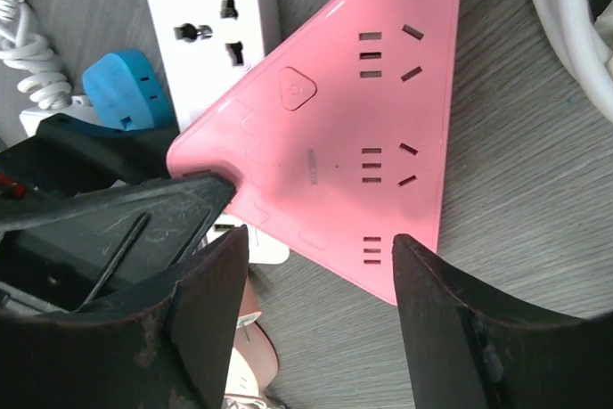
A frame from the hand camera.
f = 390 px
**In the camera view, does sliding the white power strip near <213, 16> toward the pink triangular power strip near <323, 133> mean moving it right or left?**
right

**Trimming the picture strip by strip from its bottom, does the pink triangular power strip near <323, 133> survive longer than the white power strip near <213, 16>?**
no

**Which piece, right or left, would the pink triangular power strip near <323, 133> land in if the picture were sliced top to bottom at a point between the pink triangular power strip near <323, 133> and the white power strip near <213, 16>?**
right

